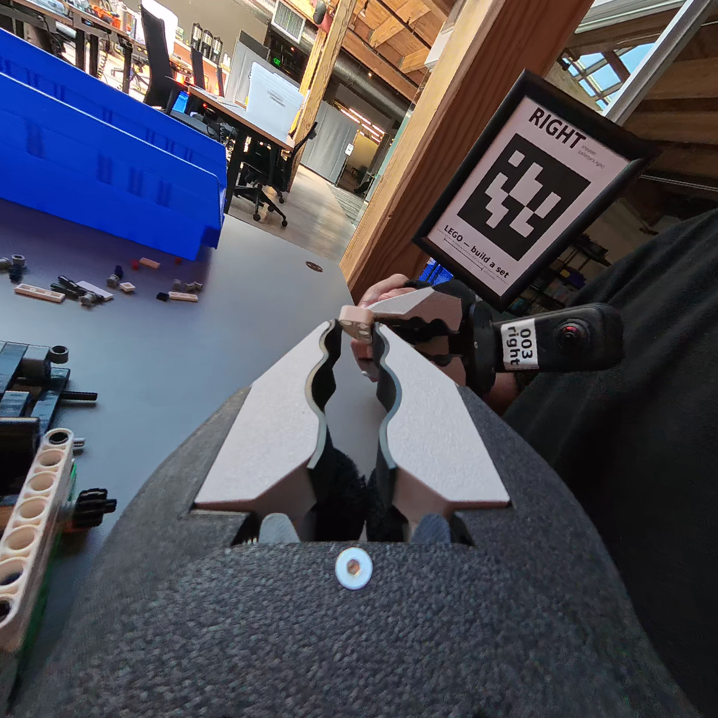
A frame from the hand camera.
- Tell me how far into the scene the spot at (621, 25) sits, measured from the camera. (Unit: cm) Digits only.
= 279.9
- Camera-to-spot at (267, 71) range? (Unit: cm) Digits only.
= 309.0
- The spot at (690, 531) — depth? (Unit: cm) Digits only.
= 18.6
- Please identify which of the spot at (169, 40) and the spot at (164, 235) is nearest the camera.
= spot at (164, 235)
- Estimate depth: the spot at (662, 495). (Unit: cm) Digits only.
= 20.1
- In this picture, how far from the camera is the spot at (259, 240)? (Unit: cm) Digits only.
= 51.7
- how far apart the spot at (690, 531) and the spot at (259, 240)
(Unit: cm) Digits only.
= 58.8
